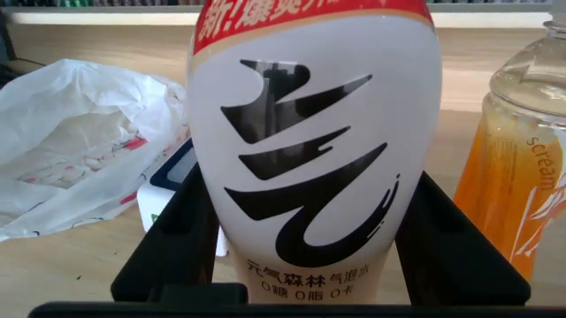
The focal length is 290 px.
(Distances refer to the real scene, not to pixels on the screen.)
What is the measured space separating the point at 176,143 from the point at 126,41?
15.07 inches

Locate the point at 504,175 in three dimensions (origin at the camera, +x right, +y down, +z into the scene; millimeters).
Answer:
(143, 10, 183)

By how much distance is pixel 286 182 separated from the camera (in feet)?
0.23

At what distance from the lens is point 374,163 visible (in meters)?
0.07

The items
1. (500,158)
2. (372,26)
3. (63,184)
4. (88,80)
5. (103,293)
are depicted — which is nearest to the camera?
(372,26)

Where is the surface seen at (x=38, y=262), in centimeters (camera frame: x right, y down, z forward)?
(-23.4, 10.1, 28.5)

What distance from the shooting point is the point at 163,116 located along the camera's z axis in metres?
0.46

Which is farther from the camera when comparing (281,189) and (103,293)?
(103,293)

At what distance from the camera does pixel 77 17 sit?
1.750 ft

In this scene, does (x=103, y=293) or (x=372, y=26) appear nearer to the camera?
(x=372, y=26)

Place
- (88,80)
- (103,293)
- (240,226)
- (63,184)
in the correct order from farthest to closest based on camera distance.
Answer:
(88,80), (63,184), (103,293), (240,226)

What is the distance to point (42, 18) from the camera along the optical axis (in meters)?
0.55

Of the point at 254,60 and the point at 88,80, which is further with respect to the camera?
the point at 88,80

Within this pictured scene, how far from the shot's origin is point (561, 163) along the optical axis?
0.520ft

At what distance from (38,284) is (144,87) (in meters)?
0.34

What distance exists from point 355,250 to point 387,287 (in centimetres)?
19.7

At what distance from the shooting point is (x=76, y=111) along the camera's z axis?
502 millimetres

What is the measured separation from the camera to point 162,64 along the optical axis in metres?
0.65

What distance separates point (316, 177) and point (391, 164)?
0.063 feet

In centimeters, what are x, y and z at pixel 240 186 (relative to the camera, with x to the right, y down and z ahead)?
(-1.0, 0.7, 7.5)

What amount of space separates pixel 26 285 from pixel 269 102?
33.0cm

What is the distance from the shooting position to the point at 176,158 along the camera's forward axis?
1.009 feet

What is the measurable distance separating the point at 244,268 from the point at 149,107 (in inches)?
18.28
